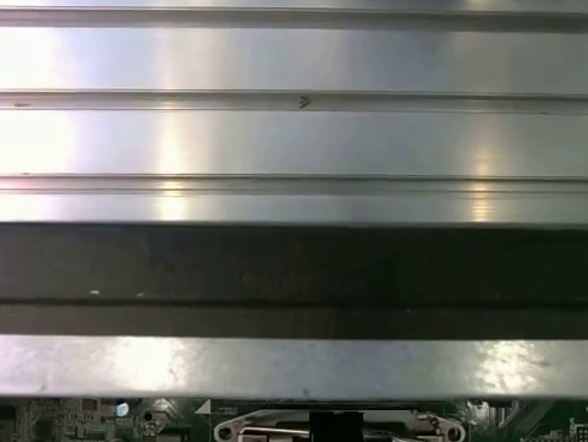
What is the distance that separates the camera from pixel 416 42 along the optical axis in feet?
0.780

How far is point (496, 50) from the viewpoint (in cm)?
23.7

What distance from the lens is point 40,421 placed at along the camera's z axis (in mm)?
196

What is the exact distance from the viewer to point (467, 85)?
0.775ft

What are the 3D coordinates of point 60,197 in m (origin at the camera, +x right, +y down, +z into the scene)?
(-0.111, -0.011, 0.234)

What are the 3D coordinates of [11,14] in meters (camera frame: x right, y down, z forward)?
(-0.135, -0.099, 0.238)

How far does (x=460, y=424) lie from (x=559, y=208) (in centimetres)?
11.5

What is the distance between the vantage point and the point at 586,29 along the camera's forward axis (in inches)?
9.33

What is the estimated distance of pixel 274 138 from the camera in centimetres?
23.6

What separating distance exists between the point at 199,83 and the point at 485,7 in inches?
5.65

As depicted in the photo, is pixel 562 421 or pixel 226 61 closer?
pixel 562 421

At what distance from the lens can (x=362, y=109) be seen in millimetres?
237

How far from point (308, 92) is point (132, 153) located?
0.293 feet

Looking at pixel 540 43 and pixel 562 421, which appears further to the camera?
pixel 540 43

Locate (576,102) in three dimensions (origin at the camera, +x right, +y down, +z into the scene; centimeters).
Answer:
(13.8, -5.8, 23.6)

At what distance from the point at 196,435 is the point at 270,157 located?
12.8cm

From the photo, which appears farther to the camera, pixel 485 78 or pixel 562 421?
pixel 485 78

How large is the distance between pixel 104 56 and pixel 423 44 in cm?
15.4

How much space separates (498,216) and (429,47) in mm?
88

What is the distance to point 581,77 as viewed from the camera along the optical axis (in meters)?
0.236

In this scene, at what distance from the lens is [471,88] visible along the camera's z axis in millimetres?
236
